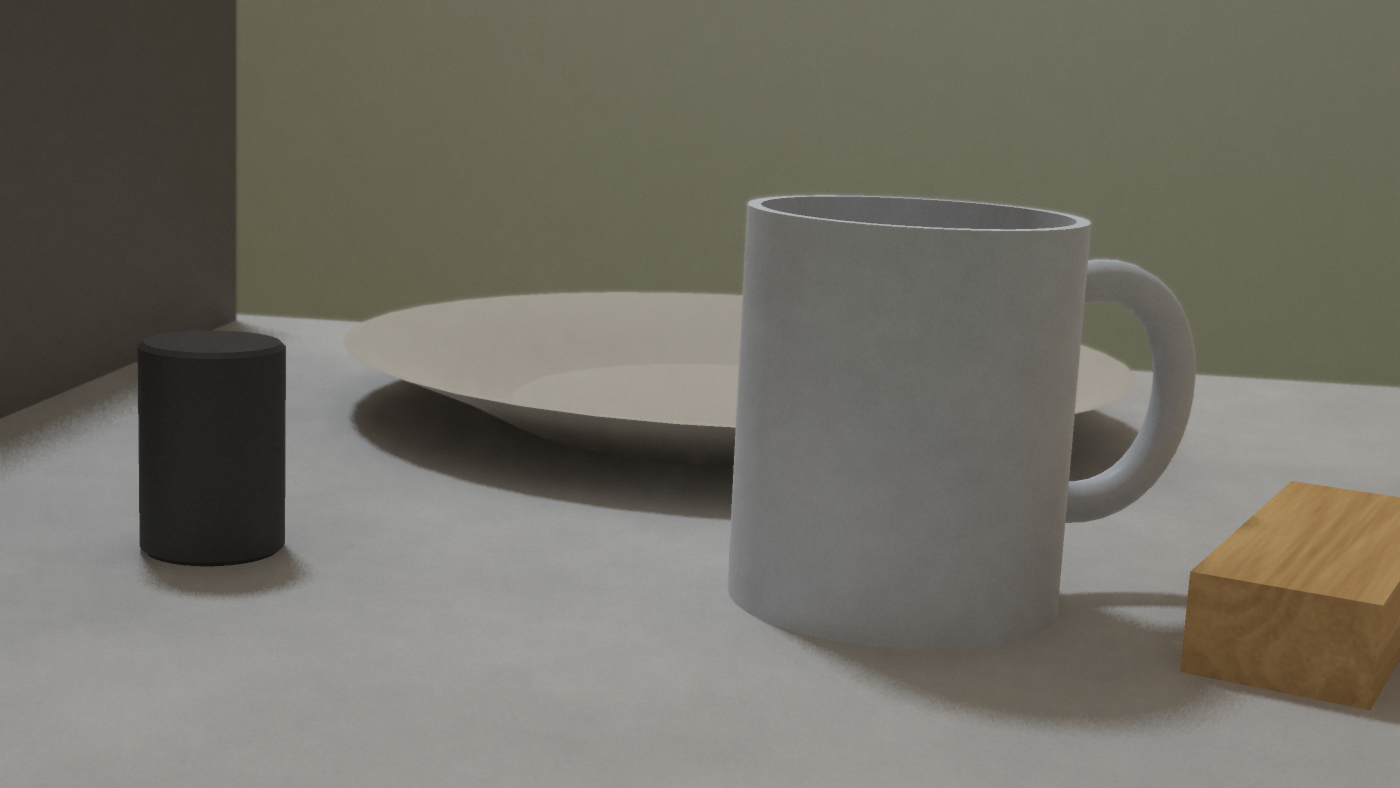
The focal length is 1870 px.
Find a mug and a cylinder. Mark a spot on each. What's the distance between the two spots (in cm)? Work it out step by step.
Mug: at (926, 415), depth ≈ 38.7 cm
Cylinder: at (211, 447), depth ≈ 42.5 cm
Offset in the image plane ≈ 15.9 cm
Depth offset = 42.5 - 38.7 = 3.8 cm
Distance = √(offset in the image plane² + depth offset²) = √(15.9² + 3.8²) = 16.3 cm
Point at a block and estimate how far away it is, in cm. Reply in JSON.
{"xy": [1302, 598], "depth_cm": 37.6}
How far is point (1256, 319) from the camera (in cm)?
300.9
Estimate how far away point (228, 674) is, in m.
0.362
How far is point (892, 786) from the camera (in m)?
0.323
